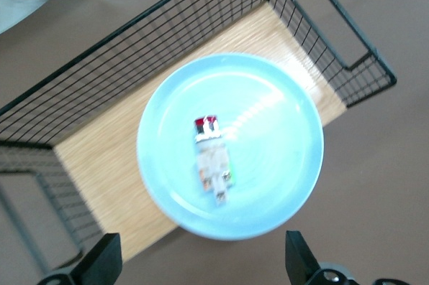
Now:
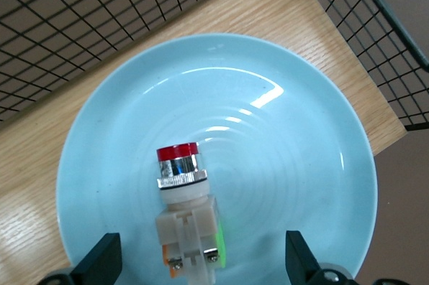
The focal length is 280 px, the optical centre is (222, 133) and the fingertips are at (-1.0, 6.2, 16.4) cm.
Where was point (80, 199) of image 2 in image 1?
[150, 152]
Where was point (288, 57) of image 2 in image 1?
[268, 65]
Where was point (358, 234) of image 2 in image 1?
[312, 172]
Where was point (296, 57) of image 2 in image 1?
[275, 64]
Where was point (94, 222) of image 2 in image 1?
[158, 164]
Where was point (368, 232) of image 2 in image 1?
[318, 170]
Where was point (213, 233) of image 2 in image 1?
[226, 164]
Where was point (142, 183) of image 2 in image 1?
[185, 142]
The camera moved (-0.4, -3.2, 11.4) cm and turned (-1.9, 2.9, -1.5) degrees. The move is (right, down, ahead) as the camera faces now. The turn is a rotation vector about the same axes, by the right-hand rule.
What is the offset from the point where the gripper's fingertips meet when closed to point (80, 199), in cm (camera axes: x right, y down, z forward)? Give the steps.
Match in image 1: (150, 152)
Lens distortion: small
Corrected for the turn = (150, 152) rotated by (1.9, -2.9, 1.5) degrees = (134, 141)
Disparity in y = 141 - 199 = -58 px
Pixels from centre = 141 - 133 = 8 px
Depth = (focal length * move down - pixels from centre * move ahead) / disparity = (280 * (-3.2) - 8 * 11.4) / (-58) = (-896 - 91.2) / (-58) = -987.2 / (-58) = 17.0 cm
Right of the camera = (x - centre x) * depth / focal length = (80 - 222) * 17.0 / 280 = -8.6 cm
Down from the camera = (y - centre y) * depth / focal length = (199 - 133) * 17.0 / 280 = 4.0 cm
Offset = (right, down, depth) - fingertips = (-8.6, 4.0, 17.0) - (-1.0, 6.2, 16.4) = (-7.6, -2.2, 0.6) cm
Between the fingers? no
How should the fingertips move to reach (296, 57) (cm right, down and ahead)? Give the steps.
Match in image 1: (275, 64)
Lens distortion: small
Corrected for the turn = (275, 64) rotated by (1.9, -2.9, 1.5) degrees = (263, 56)
Disparity in x = 263 - 296 = -33 px
Pixels from centre = 263 - 222 = 41 px
Depth = (focal length * move right - pixels from centre * move ahead) / disparity = (280 * (-0.4) - 41 * 11.4) / (-33) = (-112 - 467.4) / (-33) = -579.4 / (-33) = 17.6 cm
Right of the camera = (x - centre x) * depth / focal length = (296 - 222) * 17.6 / 280 = 4.7 cm
Down from the camera = (y - centre y) * depth / focal length = (57 - 133) * 17.6 / 280 = -4.8 cm
Offset = (right, down, depth) - fingertips = (4.7, -4.8, 17.6) - (-1.0, 6.2, 16.4) = (5.7, -11.0, 1.2) cm
Between the fingers? no
